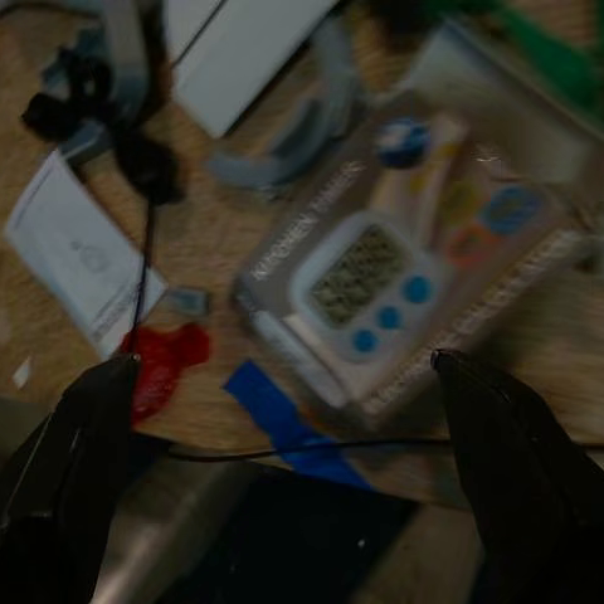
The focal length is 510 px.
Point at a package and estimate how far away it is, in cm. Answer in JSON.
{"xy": [418, 233], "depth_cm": 12.9}
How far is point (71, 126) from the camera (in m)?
0.213
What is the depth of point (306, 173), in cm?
15.7
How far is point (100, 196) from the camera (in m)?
0.219
